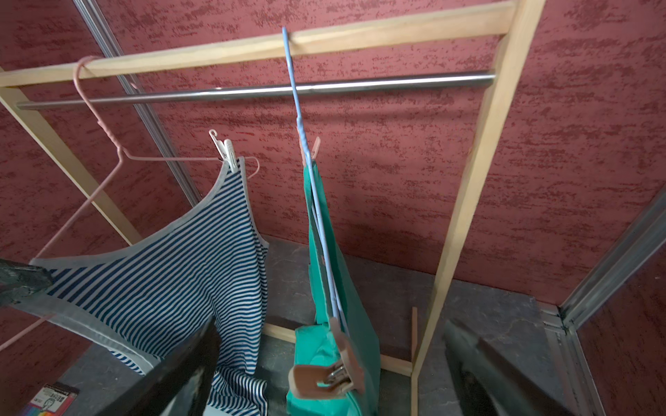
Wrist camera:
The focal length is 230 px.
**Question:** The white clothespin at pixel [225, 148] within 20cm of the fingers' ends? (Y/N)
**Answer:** N

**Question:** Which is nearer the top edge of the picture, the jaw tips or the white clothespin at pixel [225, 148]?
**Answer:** the white clothespin at pixel [225, 148]

